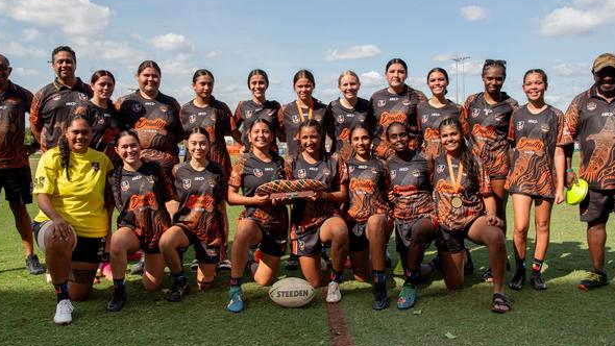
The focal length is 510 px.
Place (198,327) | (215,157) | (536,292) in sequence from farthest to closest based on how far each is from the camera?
(215,157) → (536,292) → (198,327)

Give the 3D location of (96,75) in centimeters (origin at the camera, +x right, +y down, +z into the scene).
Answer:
(-216, -100, 523)

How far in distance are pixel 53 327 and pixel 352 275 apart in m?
2.76

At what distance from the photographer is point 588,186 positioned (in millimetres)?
4753

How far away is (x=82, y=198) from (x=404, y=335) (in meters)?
2.88

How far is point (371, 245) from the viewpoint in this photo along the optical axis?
4.35 m

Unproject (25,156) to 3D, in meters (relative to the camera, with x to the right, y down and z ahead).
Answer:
(-3.13, -0.18, 5.66)

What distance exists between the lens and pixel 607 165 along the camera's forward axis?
181 inches

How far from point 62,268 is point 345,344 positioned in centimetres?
240

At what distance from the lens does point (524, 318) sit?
153 inches

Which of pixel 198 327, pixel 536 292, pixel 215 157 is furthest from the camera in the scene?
pixel 215 157

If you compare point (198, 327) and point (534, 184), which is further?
point (534, 184)

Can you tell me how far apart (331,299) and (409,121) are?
2195mm

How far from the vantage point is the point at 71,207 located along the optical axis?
434cm

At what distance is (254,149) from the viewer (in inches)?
191

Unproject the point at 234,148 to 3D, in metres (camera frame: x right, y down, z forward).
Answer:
(-5.09, -1.70, 35.23)

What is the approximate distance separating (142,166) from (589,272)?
4.53m

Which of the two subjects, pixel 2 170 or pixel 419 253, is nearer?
pixel 419 253

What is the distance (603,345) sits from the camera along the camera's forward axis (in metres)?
3.33

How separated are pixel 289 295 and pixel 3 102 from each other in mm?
3802

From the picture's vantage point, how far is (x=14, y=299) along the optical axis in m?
4.53

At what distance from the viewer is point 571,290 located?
464 cm
